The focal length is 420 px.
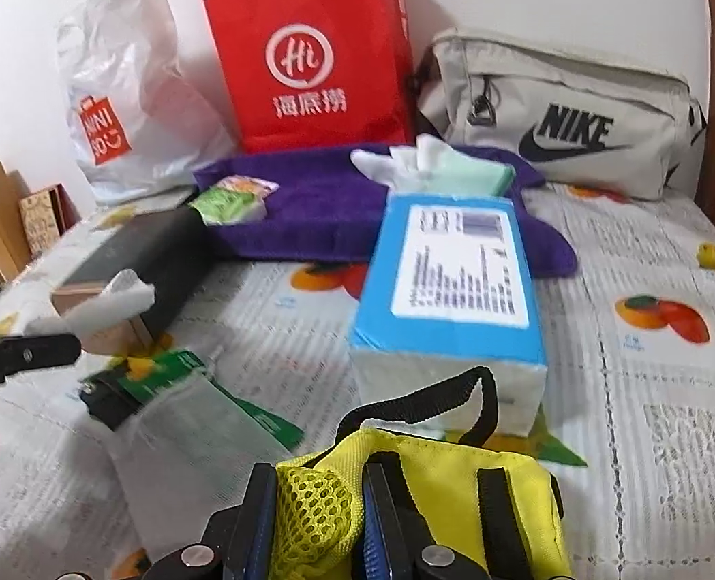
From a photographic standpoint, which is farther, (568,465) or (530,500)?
(568,465)

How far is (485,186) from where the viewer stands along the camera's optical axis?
330 mm

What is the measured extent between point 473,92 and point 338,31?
0.560ft

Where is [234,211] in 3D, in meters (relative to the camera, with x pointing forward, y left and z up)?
(0.391, 0.116, 0.079)

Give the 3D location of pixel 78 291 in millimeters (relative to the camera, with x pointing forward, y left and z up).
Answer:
(247, 193, 7)

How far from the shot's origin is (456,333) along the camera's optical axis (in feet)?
0.585

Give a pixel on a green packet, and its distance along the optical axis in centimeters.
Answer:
(162, 372), 24.2 centimeters

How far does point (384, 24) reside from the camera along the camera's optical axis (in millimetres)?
420

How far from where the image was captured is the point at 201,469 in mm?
190

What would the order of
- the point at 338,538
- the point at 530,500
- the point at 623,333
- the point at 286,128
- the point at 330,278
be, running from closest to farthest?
1. the point at 338,538
2. the point at 530,500
3. the point at 623,333
4. the point at 330,278
5. the point at 286,128

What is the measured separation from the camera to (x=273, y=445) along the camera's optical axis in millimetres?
198

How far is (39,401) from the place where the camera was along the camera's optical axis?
0.243 meters

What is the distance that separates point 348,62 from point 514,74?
0.190 metres

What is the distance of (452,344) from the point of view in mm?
173

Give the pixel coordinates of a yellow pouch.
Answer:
[422,502]

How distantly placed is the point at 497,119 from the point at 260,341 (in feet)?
1.203

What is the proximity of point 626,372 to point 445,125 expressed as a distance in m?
0.385

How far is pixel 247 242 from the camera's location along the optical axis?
0.340 m

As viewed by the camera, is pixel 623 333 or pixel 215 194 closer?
pixel 623 333
